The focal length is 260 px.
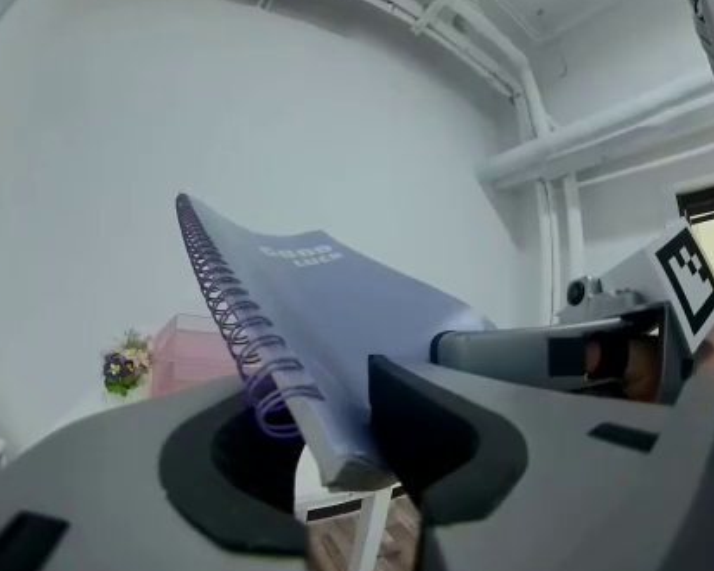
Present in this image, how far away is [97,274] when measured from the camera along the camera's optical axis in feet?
2.224

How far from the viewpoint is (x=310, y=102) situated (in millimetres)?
1073

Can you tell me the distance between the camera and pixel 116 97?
63.6 centimetres

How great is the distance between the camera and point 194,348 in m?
0.704

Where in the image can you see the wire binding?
(234, 312)

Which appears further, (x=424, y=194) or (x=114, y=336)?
(x=424, y=194)

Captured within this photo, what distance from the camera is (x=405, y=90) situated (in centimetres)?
137.7

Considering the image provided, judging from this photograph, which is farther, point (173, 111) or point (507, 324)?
point (507, 324)

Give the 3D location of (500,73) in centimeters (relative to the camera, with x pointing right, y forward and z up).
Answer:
(111.7, 141.5, 150.1)

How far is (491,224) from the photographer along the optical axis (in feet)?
5.734

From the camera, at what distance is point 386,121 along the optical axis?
4.264 ft

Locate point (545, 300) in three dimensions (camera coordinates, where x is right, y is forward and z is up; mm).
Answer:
(1220, 1538, -136)

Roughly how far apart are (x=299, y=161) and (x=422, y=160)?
780 millimetres

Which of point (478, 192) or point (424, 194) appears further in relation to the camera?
point (478, 192)

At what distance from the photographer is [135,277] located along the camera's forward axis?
760 mm

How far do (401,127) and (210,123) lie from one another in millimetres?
1066

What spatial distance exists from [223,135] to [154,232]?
1.624 feet

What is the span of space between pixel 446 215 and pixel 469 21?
1259 mm
